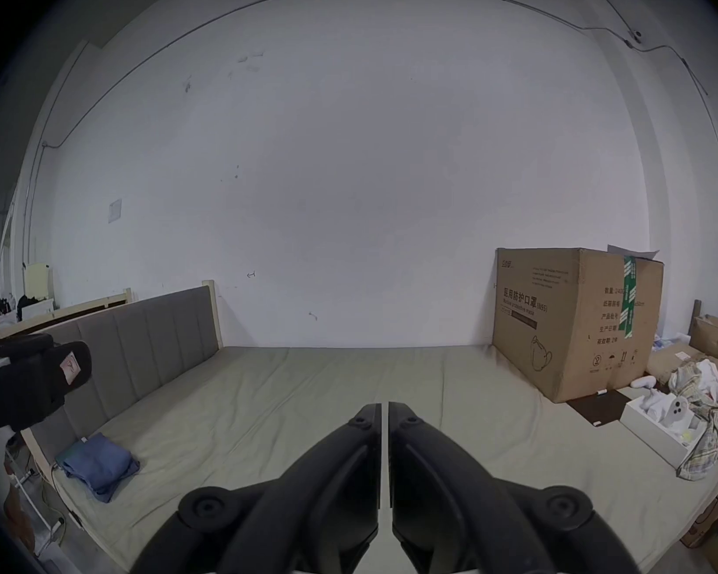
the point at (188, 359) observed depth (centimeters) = 98
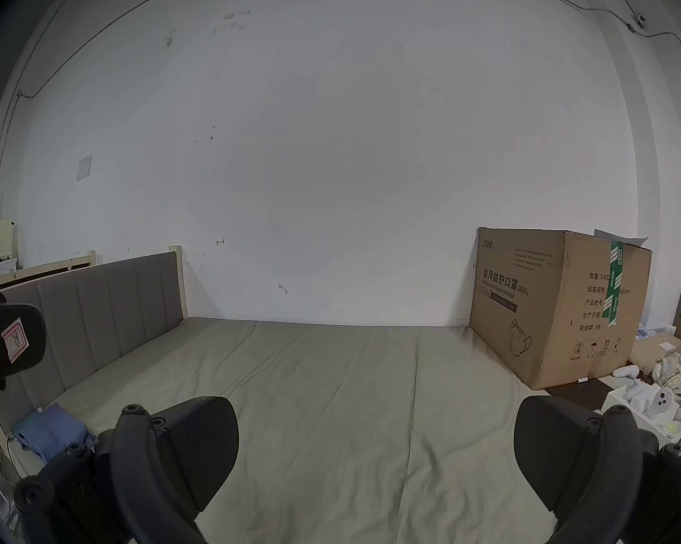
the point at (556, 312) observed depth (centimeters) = 54
